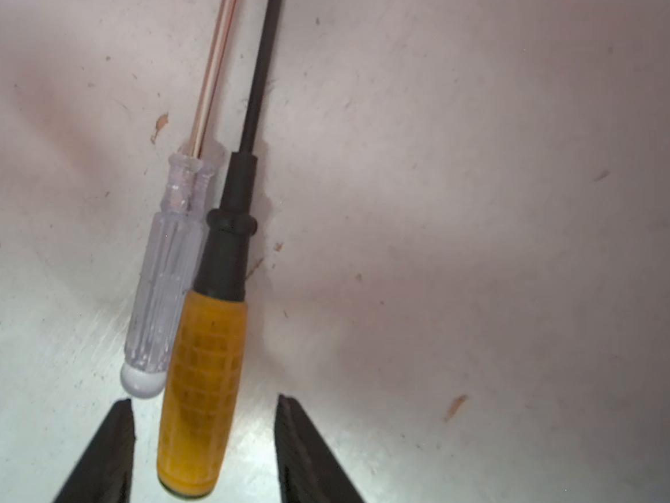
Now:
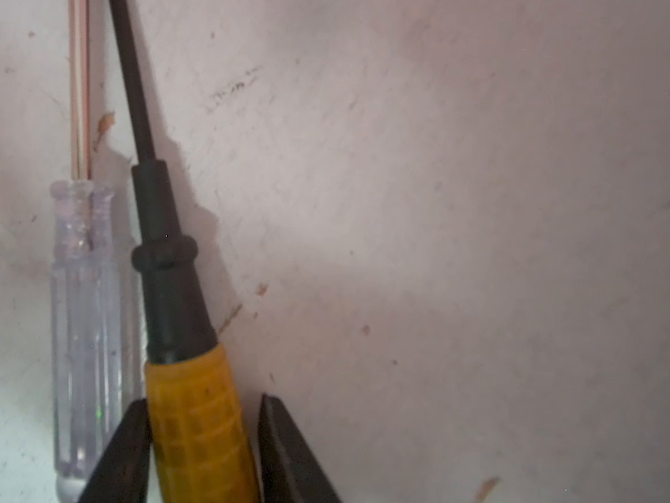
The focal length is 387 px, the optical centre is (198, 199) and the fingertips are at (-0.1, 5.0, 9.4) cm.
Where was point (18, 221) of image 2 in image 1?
[94, 197]
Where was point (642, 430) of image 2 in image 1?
[582, 359]
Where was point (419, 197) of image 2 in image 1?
[399, 175]
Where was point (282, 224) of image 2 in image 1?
[293, 196]
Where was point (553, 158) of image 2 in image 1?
[504, 143]
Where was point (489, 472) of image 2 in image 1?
[459, 391]
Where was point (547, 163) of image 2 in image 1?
[499, 147]
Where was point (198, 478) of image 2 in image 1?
[211, 380]
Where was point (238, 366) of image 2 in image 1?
[260, 305]
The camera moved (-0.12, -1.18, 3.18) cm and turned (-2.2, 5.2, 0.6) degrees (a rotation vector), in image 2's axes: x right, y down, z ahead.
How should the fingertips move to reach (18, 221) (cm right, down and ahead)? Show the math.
Same point in image 1: (94, 197)
Lens distortion: small
Without the rotation = (94, 197) rotated by (2.2, -5.2, -0.6) degrees = (55, 183)
Shift in y = 183 − 221 = -38 px
Pixels from centre = 183 − 199 = -16 px
Depth = (focal length × move down − pixels from centre × move ahead) / shift = (387 × (-1.18) − (-16) × 3.18) / (-38) = (-456.66 − (-50.88)) / (-38) = -405.78 / (-38) = 10.7 cm
Right of the camera = (x − centre x) × depth / focal length = (18 − 198) × 10.7 / 387 = -5.0 cm
Down from the camera = (y − centre y) × depth / focal length = (221 − 199) × 10.7 / 387 = 0.6 cm
From the fingertips = (right, down, depth) − fingertips = (-5.0, 0.6, 10.7) − (-0.1, 5.0, 9.4) = (-4.9, -4.4, 1.3) cm
Would the fingertips close on that exact spot? no
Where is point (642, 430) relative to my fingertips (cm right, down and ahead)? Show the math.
Same point in image 1: (582, 359)
Lens distortion: small
Without the rotation = (582, 359) rotated by (2.2, -5.2, -0.6) degrees = (515, 327)
Shift in x = 515 − 642 = -127 px
Pixels from centre = 515 − 198 = 317 px
Depth = (focal length × move right − pixels from centre × move ahead) / shift = (387 × (-0.12) − 317 × 3.18) / (-127) = (-46.44 − 1008.06) / (-127) = -1054.5 / (-127) = 8.3 cm
Right of the camera ≈ 9.5 cm
Down from the camera ≈ 4.7 cm
From the fingertips = (right, down, depth) − fingertips = (9.5, 4.7, 8.3) − (-0.1, 5.0, 9.4) = (9.6, -0.3, -1.1) cm
Would the fingertips close on that exact spot? no
